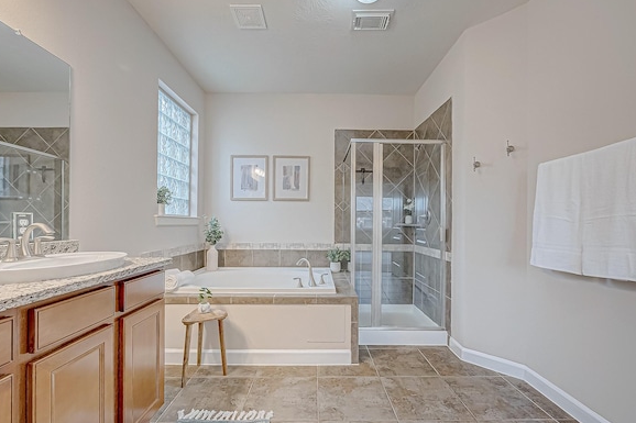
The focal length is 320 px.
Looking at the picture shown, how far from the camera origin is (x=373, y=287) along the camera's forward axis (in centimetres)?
311

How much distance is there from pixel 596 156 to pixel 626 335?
914mm

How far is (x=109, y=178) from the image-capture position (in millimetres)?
2076

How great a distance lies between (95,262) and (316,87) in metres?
3.03

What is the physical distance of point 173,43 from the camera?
2.81m

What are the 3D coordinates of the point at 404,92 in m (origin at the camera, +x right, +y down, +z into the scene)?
(1.03, -1.42, 3.84)

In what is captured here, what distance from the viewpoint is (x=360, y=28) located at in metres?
2.53

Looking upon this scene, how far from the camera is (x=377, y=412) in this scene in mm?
1868

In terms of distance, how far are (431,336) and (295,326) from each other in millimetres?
1328

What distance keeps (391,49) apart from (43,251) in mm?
2913

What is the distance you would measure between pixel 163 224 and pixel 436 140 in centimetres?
271

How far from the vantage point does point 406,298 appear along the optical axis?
3.27 m

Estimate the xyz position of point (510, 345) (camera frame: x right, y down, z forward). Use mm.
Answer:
(1444, 1012, 2366)

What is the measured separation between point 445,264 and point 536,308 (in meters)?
0.85

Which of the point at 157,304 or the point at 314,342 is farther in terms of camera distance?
the point at 314,342

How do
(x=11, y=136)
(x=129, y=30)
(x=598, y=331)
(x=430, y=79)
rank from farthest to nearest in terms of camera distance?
(x=430, y=79), (x=129, y=30), (x=598, y=331), (x=11, y=136)

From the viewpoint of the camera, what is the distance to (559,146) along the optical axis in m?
2.03

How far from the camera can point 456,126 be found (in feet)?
9.19

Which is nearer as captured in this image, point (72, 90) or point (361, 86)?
point (72, 90)

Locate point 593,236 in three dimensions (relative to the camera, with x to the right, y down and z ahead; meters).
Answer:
(1.44, 0.13, 1.65)

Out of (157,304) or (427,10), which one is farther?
(427,10)

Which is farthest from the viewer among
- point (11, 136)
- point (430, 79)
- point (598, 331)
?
point (430, 79)

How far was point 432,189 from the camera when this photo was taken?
3203mm
